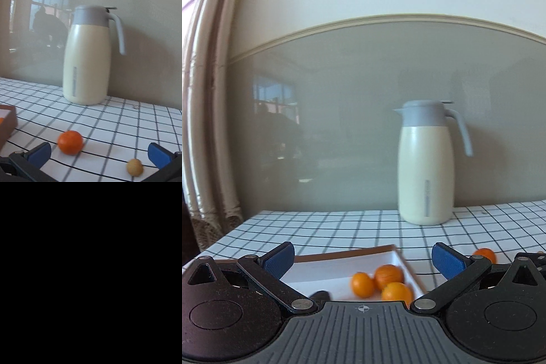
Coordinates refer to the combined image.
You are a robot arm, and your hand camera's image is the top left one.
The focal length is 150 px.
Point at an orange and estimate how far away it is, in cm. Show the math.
Position in the image: (70, 142)
Endpoints: (64, 132), (76, 154)
Size in pixels = sqrt((76 - 64)**2 + (154 - 132)**2) = 25 px
Actual size ~ 4.2 cm
Depth = focal length * actual size / size in pixels = 150 * 4.2 / 25 = 25.2 cm
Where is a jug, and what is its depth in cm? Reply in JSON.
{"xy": [86, 62], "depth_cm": 36.7}
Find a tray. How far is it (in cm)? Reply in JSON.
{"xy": [7, 126], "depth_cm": 24.5}
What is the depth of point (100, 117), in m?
0.371
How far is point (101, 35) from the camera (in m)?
0.351
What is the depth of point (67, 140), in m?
0.231
